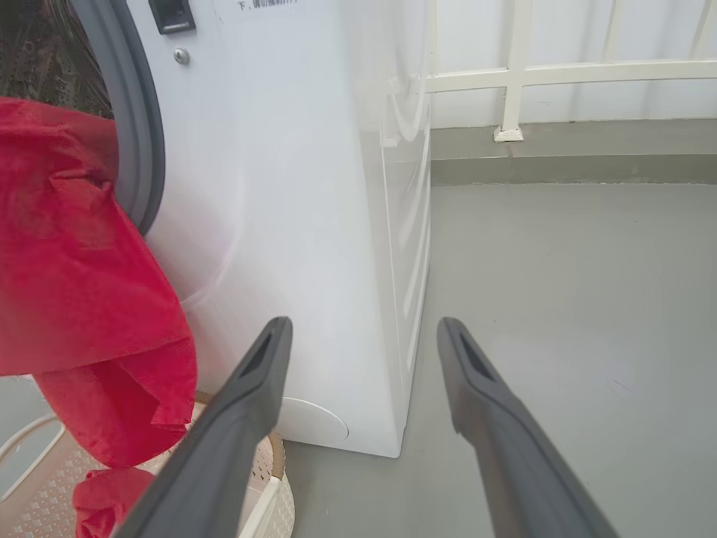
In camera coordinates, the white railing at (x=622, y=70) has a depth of 965 mm.
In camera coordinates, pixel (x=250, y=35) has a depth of 187 mm.
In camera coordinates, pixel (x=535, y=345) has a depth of 590 mm.
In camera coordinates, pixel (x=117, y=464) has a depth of 308 mm.
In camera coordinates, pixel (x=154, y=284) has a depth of 295 mm.
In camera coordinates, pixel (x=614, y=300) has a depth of 645 mm.
